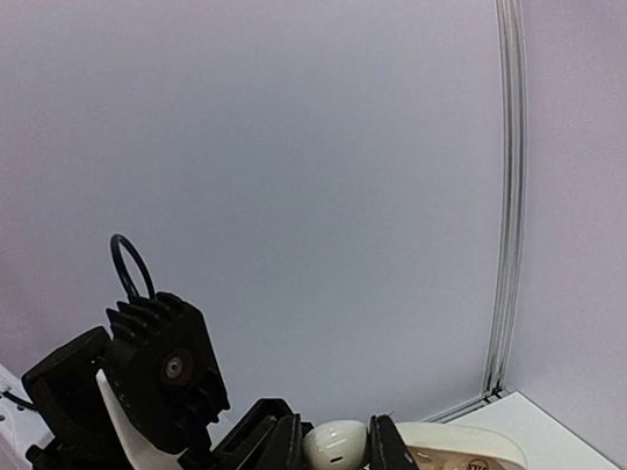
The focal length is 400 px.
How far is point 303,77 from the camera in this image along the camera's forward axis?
49.2cm

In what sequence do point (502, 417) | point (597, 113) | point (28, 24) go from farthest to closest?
point (502, 417) → point (597, 113) → point (28, 24)

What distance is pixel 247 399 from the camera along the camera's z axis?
57.8 centimetres

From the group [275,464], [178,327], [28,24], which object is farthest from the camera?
[28,24]

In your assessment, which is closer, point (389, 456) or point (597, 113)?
point (389, 456)

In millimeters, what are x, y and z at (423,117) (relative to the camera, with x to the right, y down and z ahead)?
(164, -176, 561)

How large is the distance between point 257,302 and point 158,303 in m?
0.437

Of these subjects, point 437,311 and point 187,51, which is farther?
point 437,311

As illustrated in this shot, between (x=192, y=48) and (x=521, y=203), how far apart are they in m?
0.583

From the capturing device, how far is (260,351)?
0.565m

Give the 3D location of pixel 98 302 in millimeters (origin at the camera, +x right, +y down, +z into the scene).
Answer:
(-289, 91, 474)

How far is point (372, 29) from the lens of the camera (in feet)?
1.653

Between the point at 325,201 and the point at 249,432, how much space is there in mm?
402

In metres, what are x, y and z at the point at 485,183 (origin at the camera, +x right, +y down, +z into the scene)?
(0.293, -0.087, 0.629)

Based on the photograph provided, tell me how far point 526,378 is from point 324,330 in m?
0.429

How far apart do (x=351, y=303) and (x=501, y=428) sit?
0.371 m

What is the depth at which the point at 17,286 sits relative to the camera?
0.430 m

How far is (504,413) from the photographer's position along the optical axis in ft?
2.084

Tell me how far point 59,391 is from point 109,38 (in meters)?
0.417

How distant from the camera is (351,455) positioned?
8.3 cm

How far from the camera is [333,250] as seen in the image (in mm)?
565

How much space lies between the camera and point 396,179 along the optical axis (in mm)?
571
